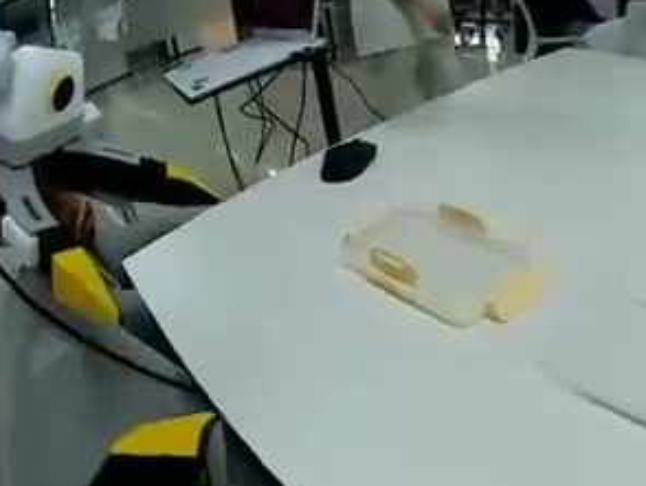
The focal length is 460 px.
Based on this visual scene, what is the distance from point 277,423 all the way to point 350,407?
0.182 feet

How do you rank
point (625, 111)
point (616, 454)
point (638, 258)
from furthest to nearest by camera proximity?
1. point (625, 111)
2. point (638, 258)
3. point (616, 454)

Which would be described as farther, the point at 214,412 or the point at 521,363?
the point at 214,412

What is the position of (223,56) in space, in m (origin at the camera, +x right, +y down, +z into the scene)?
(-0.239, -0.390, 0.943)

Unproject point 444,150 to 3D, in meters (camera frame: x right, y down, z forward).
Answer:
(0.173, -0.132, 0.637)

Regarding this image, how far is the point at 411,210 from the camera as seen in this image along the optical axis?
520mm

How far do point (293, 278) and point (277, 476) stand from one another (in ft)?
0.72

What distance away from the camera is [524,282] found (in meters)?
0.37

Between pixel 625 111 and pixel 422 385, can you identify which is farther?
pixel 625 111

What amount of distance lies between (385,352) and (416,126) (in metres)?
0.49

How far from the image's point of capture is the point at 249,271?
498mm

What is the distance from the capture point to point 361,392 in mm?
329

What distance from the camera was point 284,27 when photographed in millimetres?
863

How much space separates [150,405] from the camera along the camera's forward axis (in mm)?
325

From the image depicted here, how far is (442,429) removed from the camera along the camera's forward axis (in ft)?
0.93

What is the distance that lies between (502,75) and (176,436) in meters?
1.01

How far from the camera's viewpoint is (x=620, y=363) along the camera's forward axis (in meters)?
0.27

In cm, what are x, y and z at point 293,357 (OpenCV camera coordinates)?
(-2.8, 9.3, 37.7)

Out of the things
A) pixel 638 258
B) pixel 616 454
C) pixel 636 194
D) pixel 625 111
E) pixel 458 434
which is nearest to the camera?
pixel 616 454

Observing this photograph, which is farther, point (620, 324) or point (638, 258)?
point (638, 258)

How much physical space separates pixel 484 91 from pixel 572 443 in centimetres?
75.6

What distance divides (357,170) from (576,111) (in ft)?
1.28

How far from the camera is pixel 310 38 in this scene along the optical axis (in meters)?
0.77
